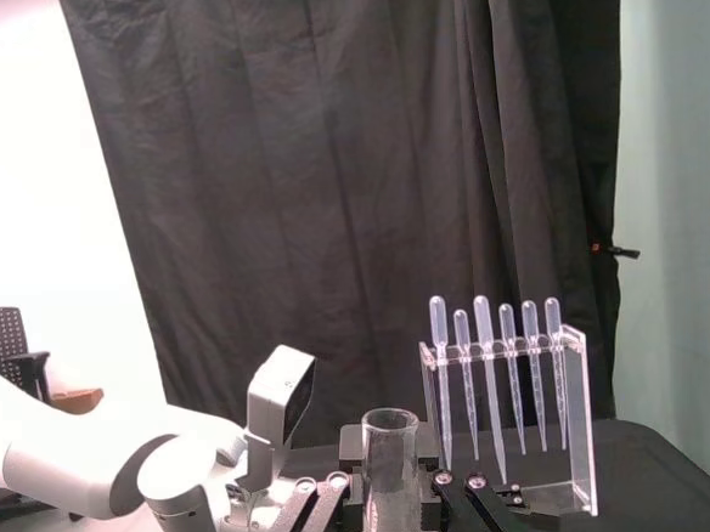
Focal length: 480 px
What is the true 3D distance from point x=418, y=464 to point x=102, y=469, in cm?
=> 33.8
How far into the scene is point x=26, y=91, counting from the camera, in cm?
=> 228.5
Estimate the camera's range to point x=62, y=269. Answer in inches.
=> 93.0
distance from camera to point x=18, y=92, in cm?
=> 229.9
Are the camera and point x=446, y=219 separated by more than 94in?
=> No.
